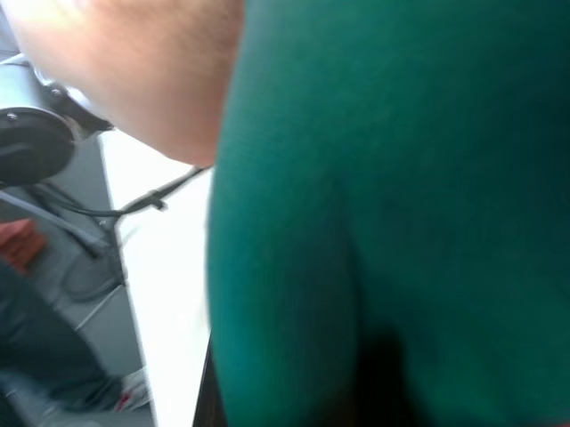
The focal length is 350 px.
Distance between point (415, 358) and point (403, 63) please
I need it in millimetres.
~51 millimetres
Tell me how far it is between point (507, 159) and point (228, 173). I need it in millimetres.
~45 millimetres
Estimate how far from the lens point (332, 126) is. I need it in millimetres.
~56 millimetres
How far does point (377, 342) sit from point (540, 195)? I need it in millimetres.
~37 millimetres
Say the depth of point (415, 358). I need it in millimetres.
~64 millimetres
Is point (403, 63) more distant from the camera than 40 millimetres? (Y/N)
Y
